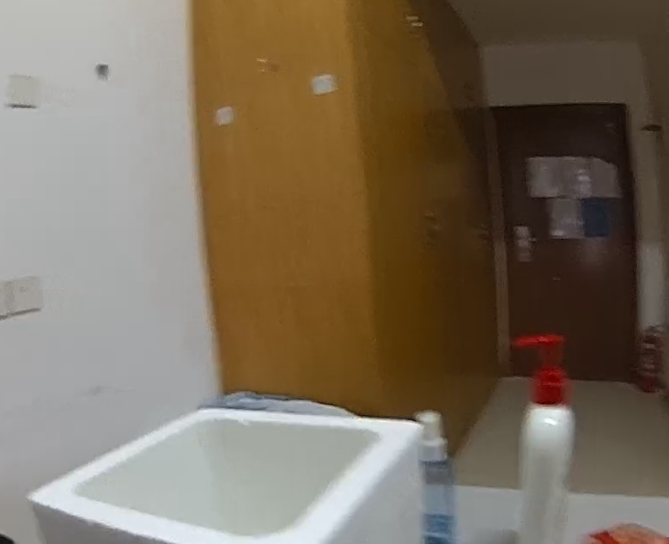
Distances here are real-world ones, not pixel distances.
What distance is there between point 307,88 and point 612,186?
2.767m

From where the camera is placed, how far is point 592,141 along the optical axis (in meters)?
3.454

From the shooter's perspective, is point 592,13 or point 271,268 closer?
point 271,268

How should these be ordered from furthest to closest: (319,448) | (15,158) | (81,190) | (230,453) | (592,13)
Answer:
(592,13) → (81,190) → (15,158) → (230,453) → (319,448)

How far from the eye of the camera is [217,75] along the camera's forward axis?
169.5cm

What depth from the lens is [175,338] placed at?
1.602m

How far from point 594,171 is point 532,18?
1182 millimetres

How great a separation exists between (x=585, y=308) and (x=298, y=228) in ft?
9.020

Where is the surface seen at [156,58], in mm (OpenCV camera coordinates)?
(-570, -743, 1587)

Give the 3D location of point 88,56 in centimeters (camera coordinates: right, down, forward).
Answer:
(-69.4, -67.6, 133.8)

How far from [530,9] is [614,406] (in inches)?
103.80

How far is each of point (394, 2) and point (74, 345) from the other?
169.6 centimetres

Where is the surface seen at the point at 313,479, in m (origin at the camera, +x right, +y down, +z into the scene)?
(-0.014, 0.141, 0.338)

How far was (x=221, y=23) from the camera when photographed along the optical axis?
5.506 feet

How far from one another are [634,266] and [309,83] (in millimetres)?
2893

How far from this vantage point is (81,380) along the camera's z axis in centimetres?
125.1

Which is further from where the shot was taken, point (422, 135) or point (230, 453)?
point (422, 135)

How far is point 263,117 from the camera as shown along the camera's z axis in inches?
64.30

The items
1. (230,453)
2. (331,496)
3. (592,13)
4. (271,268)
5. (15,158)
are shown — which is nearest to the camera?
(331,496)

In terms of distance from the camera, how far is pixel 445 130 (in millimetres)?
2493

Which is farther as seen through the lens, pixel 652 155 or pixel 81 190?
pixel 652 155

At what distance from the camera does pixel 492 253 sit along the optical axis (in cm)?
372.2

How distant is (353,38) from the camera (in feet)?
4.964
